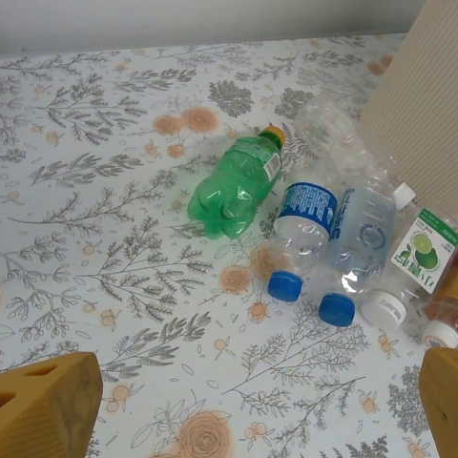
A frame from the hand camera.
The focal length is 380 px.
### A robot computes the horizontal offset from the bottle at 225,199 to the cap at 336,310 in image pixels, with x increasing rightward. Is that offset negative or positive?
positive

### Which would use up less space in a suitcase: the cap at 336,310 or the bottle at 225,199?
the cap

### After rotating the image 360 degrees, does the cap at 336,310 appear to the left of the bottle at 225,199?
no

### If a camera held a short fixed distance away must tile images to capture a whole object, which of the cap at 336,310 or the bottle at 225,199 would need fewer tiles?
the cap

